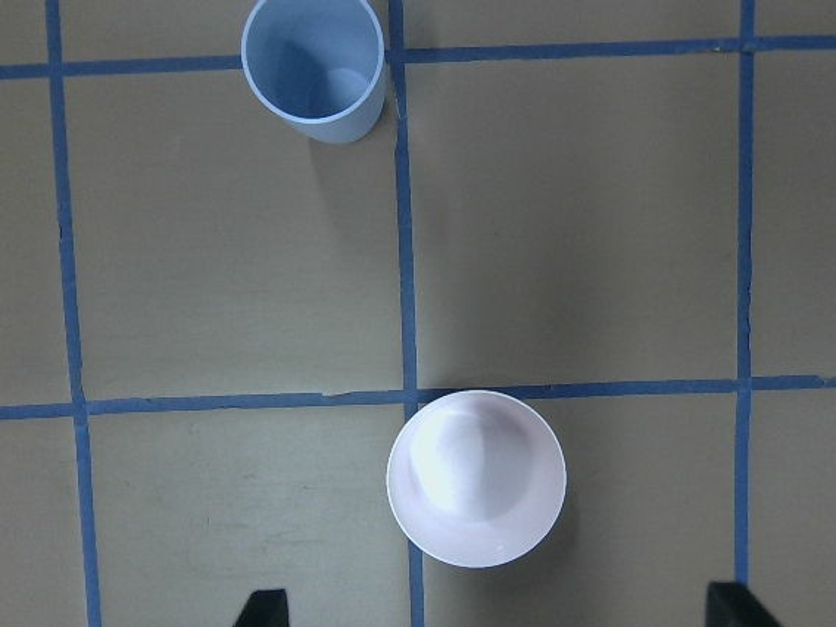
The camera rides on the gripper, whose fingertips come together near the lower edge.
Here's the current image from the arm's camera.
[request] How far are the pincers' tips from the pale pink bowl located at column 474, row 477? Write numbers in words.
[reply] thirty-four centimetres
